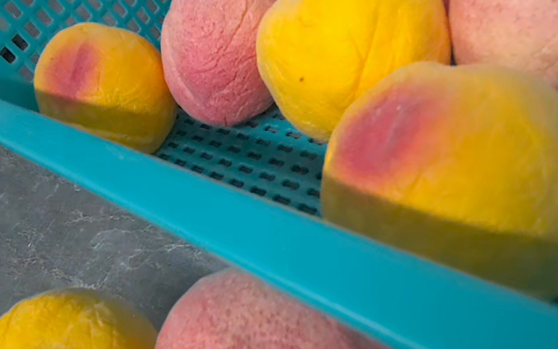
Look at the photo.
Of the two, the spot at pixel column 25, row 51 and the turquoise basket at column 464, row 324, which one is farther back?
The spot at pixel column 25, row 51 is the farther one.
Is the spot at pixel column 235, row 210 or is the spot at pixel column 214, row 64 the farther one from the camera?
The spot at pixel column 214, row 64, by depth.
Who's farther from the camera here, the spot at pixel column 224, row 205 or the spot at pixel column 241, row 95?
The spot at pixel column 241, row 95, I'd say.
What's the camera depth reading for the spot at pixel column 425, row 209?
Approximately 4.4 in.
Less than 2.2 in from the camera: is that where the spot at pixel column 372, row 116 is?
No.
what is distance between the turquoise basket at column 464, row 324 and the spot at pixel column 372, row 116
The distance is about 3.0 in.
